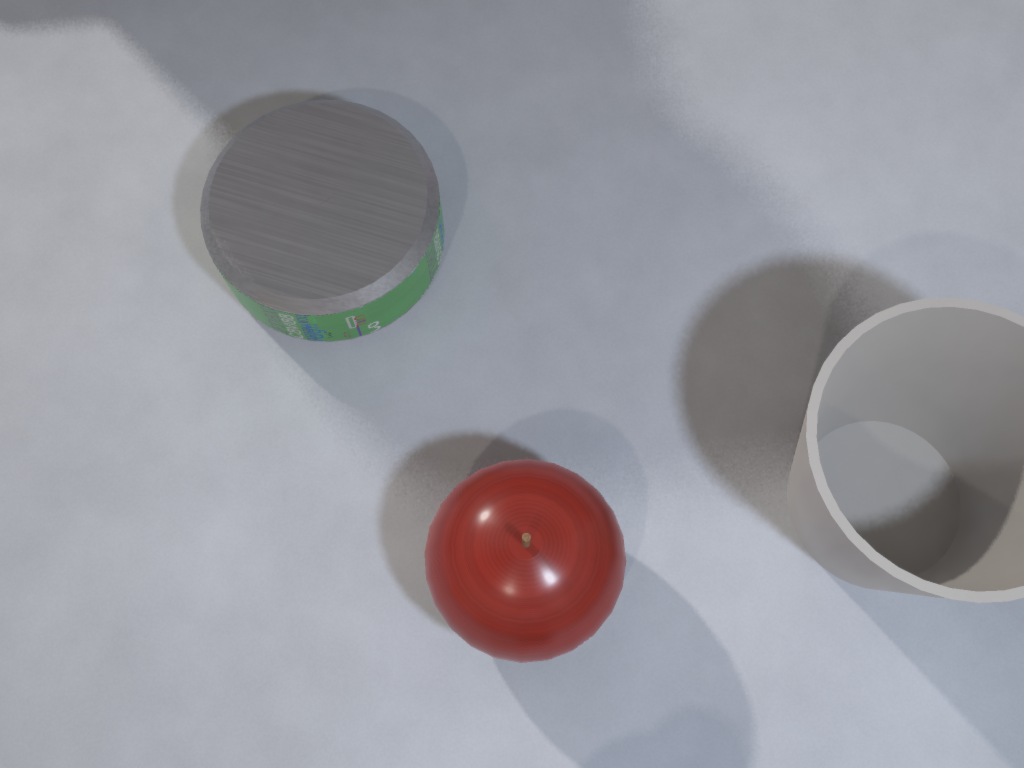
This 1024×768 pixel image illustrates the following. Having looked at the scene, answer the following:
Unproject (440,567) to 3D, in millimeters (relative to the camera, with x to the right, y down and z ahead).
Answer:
(-22, 55, 324)

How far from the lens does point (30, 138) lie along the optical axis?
0.425 meters

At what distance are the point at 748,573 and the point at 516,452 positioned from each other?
0.091 metres

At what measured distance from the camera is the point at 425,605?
0.368m

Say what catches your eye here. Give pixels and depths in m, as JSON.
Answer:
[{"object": "can", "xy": [324, 219], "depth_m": 0.375}]

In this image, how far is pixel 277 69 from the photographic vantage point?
0.435 meters

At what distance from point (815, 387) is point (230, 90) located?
0.263 metres

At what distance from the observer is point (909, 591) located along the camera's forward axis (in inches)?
12.27

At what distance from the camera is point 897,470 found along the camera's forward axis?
37.8cm

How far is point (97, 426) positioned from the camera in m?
0.388

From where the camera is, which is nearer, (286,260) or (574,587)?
(574,587)

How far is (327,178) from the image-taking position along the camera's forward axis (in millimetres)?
380

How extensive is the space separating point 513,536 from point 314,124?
17.1cm

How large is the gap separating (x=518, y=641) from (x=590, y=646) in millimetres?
52

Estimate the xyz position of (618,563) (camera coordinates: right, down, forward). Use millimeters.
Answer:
(33, 55, 329)

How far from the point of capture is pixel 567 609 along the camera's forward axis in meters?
0.316

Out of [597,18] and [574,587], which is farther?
[597,18]
